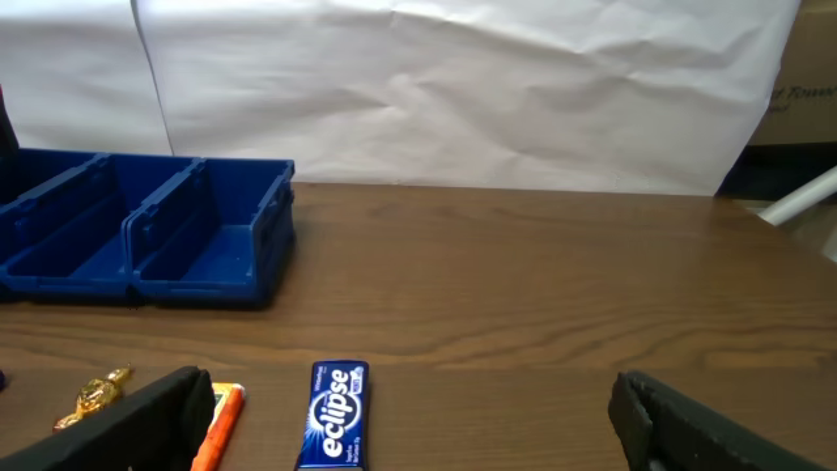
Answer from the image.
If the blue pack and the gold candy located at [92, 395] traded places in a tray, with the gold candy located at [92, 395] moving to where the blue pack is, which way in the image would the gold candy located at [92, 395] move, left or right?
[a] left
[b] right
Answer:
b
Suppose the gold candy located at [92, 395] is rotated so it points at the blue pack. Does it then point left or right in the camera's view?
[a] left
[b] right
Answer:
b
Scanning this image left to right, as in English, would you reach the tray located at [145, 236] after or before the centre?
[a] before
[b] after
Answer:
a
